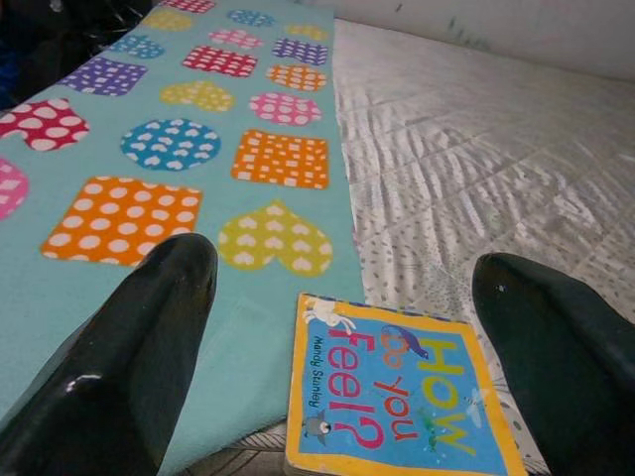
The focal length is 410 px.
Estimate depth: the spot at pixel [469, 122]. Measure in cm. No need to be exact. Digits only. 83
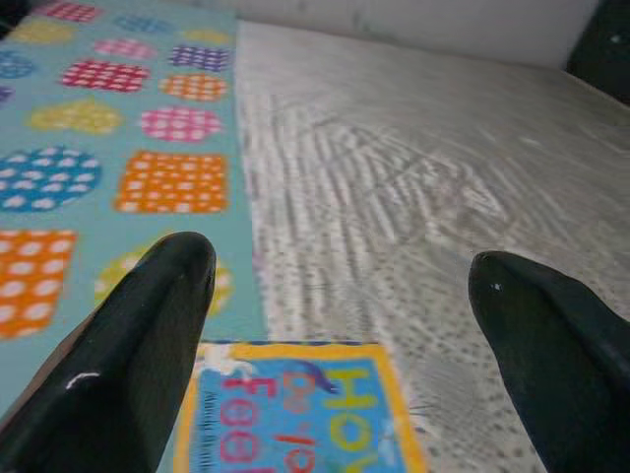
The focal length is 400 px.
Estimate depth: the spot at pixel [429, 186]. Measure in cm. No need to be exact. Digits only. 64
